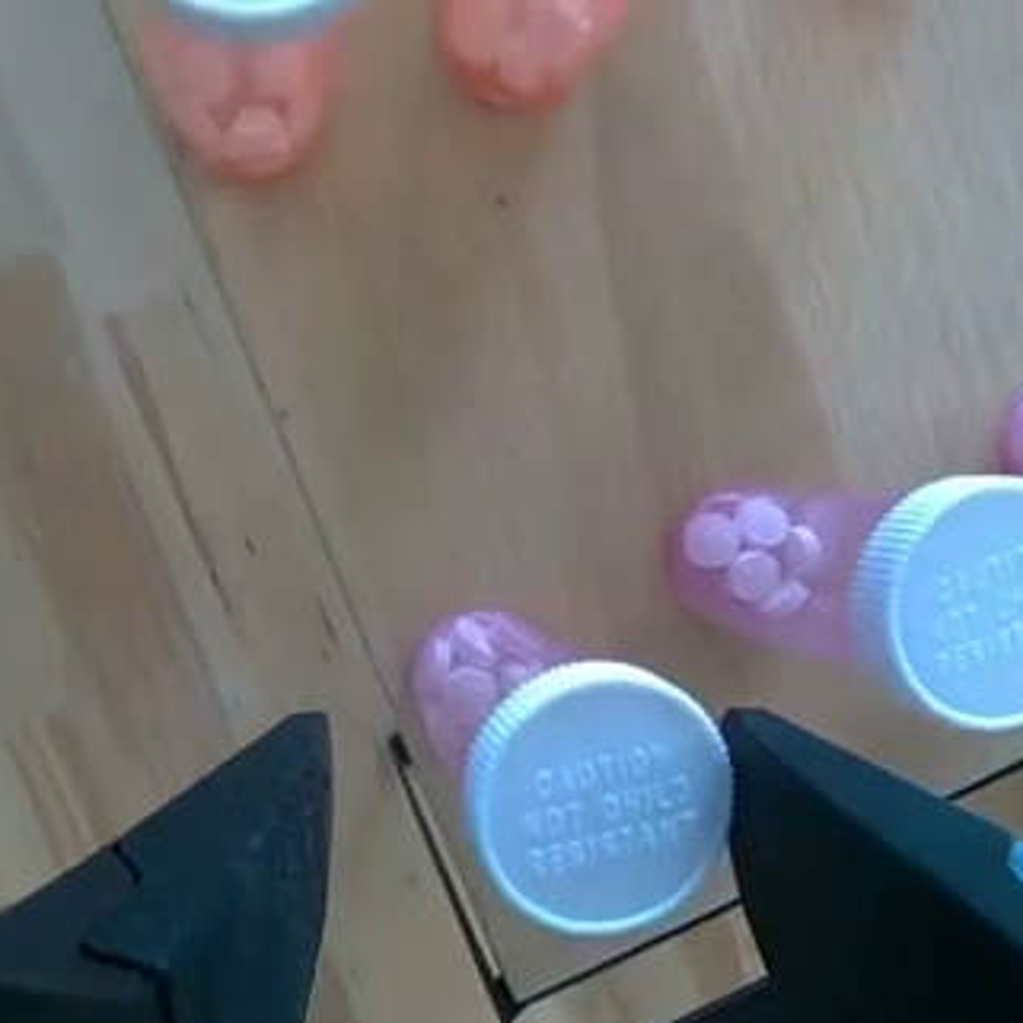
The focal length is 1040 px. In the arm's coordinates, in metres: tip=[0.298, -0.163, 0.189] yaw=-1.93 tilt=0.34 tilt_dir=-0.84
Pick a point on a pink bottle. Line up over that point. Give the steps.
Pink bottle: at (591, 791)
Where the gripper would land: (544, 749)
Offset right in the image ≈ 0.002 m
Offset up in the image ≈ -0.002 m
Image right, in the arm's axes = (cos(yaw), sin(yaw)) = (cos(-1.93), sin(-1.93)) = (-0.352, -0.936)
Image up, in the arm's axes = (-sin(yaw), cos(yaw)) = (0.936, -0.352)
Move = offset right · image right + offset up · image up = 0.002 · (-0.352, -0.936) + (-0.002) · (0.936, -0.352) = (-0.003, -0.001) m
Target = tip + move = (0.298, -0.163) + (-0.003, -0.001) = (0.295, -0.164) m
Length of the move = √((-0.003)² + (-0.001)²) = 0.003 m
Already lined up (within 0.02 m)? 0.003 < 0.02, so yes
